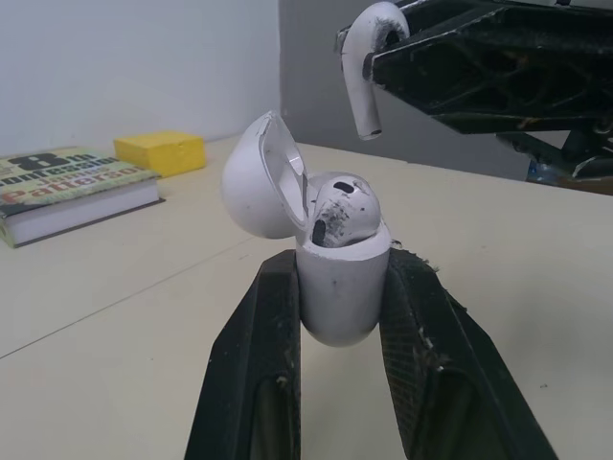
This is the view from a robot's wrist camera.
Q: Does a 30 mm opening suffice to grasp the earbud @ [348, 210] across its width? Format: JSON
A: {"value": true}
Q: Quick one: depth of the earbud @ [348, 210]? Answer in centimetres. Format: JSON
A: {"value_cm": 7.6}
